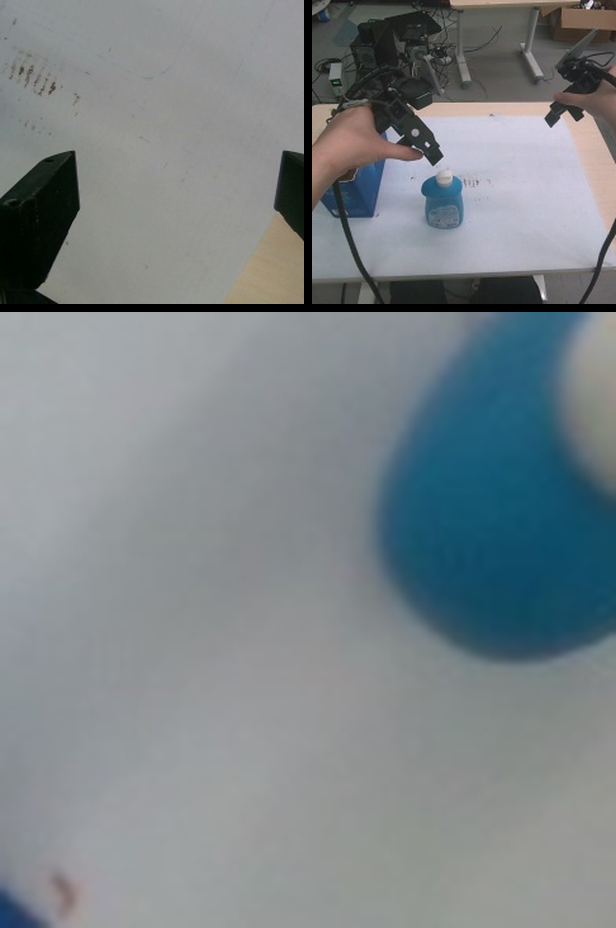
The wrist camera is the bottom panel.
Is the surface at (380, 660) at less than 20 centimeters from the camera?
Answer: No
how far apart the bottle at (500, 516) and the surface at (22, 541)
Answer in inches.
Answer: Around 8 inches
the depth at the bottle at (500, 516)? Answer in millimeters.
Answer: Around 200 millimeters
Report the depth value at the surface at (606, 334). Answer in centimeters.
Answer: Around 17 centimeters
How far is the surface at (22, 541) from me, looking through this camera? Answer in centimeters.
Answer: Around 37 centimeters
